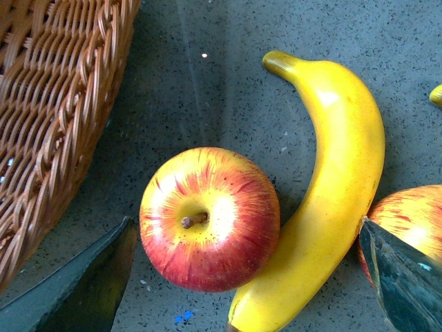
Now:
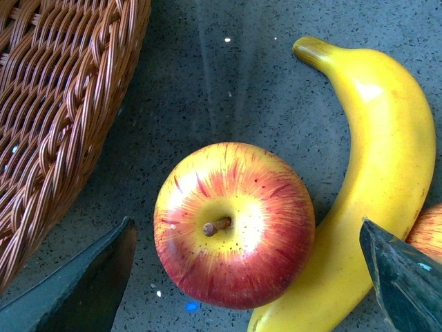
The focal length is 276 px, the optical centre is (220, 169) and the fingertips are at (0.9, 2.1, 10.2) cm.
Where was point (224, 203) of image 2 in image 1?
[199, 199]
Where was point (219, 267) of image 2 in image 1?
[196, 254]
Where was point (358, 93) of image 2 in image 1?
[319, 100]
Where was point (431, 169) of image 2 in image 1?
[380, 163]
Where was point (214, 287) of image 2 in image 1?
[192, 272]
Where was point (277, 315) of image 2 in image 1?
[252, 298]
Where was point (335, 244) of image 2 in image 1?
[301, 233]
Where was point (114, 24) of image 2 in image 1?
[99, 49]
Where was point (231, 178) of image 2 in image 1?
[203, 177]
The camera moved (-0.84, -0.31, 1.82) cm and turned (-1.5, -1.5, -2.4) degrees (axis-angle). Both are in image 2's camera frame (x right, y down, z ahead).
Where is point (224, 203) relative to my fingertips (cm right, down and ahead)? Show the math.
Match in image 1: (199, 199)
Lens distortion: small
With the camera's turn undone = (199, 199) rotated by (1.5, 1.5, 2.4) degrees = (205, 191)
Disparity in x = 205 - 224 = -19 px
Pixels from centre = 205 - 220 = -15 px
Depth = (focal length × move right - pixels from centre × move ahead) / disparity = (276 × (-0.84) - (-15) × 1.82) / (-19) = (-231.84 - (-27.3)) / (-19) = -204.54 / (-19) = 10.8 cm
Right of the camera = (x - centre x) × depth / focal length = (224 - 220) × 10.8 / 276 = 0.2 cm
Down from the camera = (y - centre y) × depth / focal length = (203 - 169) × 10.8 / 276 = 1.3 cm
From the fingertips = (right, down, depth) - fingertips = (0.2, 1.3, 10.8) - (0.9, 2.1, 10.2) = (-0.7, -0.8, 0.6) cm
Between the fingers? maybe
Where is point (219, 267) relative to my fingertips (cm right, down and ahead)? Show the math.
Match in image 1: (196, 254)
Lens distortion: small
With the camera's turn undone = (196, 254) rotated by (1.5, 1.5, 2.4) degrees = (200, 245)
Disparity in y = 245 - 267 = -22 px
Pixels from centre = 245 - 169 = 76 px
Depth = (focal length × move down - pixels from centre × move ahead) / disparity = (276 × (-0.31) - 76 × 1.82) / (-22) = (-85.56 - 138.32) / (-22) = -223.88 / (-22) = 10.2 cm
Right of the camera = (x - centre x) × depth / focal length = (219 - 220) × 10.2 / 276 = 0.0 cm
Down from the camera = (y - centre y) × depth / focal length = (267 - 169) × 10.2 / 276 = 3.6 cm
From the fingertips = (right, down, depth) - fingertips = (0.0, 3.6, 10.2) - (0.9, 2.1, 10.2) = (-0.9, 1.5, 0.0) cm
Between the fingers? maybe
